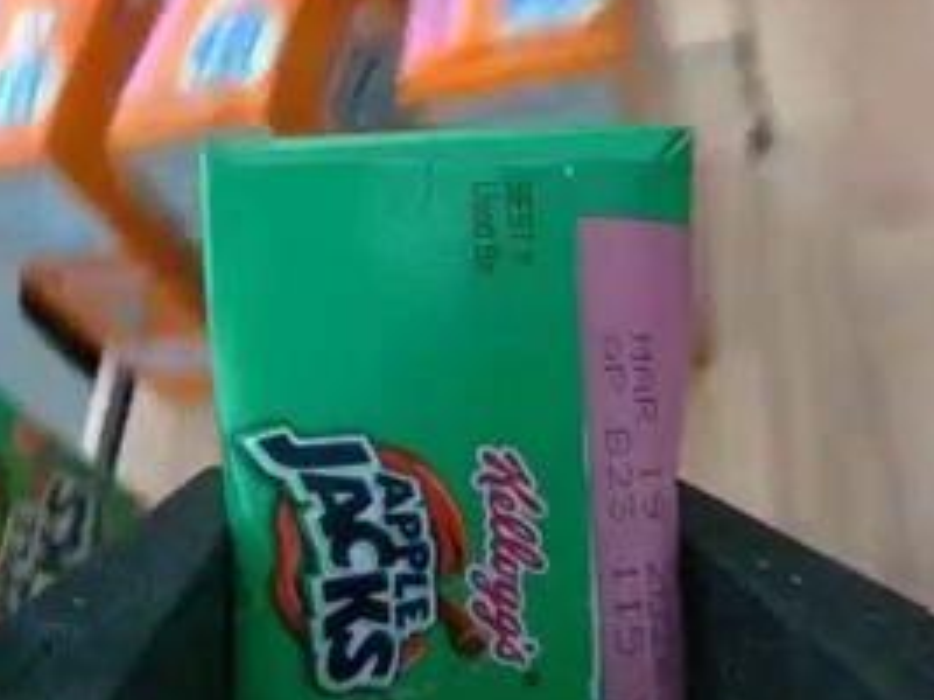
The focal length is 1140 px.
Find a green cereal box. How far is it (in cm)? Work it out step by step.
Position in the image: (446, 267)
Endpoints: (237, 536), (674, 529)
Apparent size = √((674 − 237)² + (536 − 529)²) = 437 px
Actual size ≈ 3.3 cm
Depth = focal length × actual size / apparent size = 1140 × 3.3 / 437 = 8.6 cm
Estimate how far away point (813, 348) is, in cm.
33.6
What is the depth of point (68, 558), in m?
0.263
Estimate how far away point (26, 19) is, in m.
0.282
